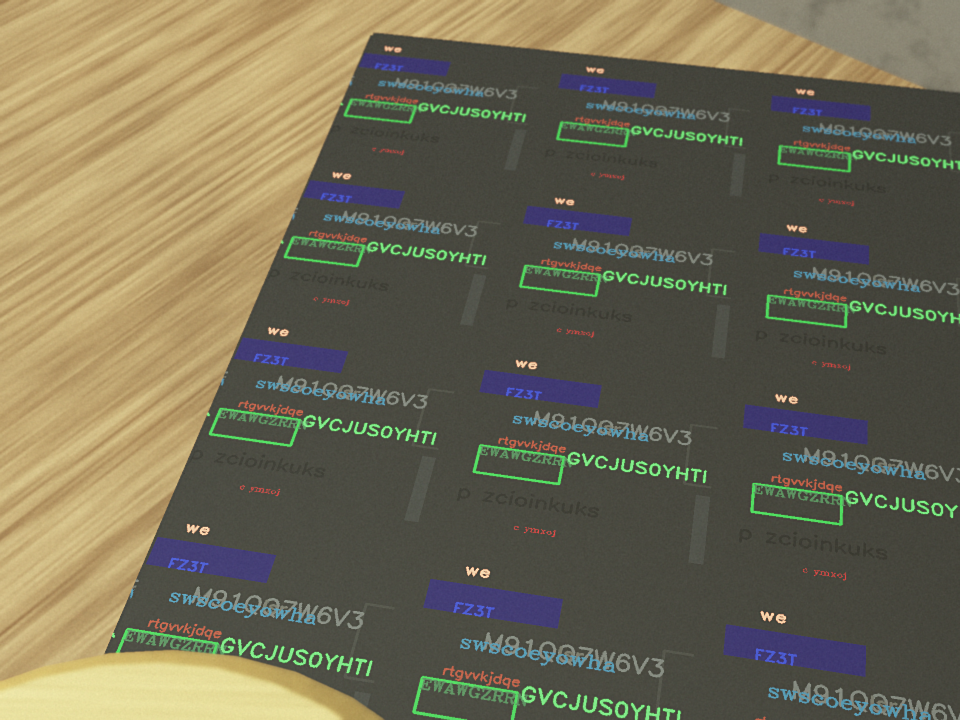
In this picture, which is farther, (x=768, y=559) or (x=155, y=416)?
(x=155, y=416)

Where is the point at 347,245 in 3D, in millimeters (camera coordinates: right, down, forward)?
(-30, -26, 332)

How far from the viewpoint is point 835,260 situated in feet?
1.073

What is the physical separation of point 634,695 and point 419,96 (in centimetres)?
17.9

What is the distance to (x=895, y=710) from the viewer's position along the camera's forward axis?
248mm

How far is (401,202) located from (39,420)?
0.096 metres

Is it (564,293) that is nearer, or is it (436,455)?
(436,455)

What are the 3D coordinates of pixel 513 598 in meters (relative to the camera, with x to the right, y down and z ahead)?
(0.006, 0.043, 0.264)

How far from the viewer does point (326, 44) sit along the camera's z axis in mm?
409

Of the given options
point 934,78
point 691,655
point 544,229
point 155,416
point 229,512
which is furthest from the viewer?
point 934,78

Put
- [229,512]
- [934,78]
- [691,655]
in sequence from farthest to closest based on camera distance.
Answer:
1. [934,78]
2. [229,512]
3. [691,655]

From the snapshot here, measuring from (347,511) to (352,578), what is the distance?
0.016 meters

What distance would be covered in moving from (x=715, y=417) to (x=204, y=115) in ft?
0.556

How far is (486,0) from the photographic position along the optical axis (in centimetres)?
42.4

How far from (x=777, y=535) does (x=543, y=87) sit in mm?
149

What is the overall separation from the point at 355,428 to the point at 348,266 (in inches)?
1.91

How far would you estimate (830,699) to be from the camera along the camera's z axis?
0.250m

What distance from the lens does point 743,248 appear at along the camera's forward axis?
33.0 centimetres

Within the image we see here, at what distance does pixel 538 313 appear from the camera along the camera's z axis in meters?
0.316

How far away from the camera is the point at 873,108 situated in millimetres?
366

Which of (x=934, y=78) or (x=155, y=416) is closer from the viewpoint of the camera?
(x=155, y=416)

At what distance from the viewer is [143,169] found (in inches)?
14.59

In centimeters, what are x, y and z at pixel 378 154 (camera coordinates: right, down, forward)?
(-2.5, -5.0, 35.5)
